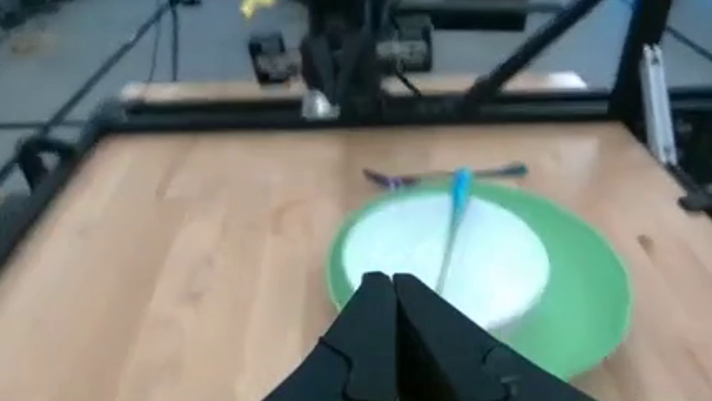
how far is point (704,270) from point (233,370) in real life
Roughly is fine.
44 cm

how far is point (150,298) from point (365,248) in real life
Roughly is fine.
20 cm

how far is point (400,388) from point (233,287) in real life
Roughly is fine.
43 cm

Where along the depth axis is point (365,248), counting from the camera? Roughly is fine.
46 cm

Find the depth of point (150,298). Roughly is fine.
48 cm

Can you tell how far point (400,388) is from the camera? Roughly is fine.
9 cm

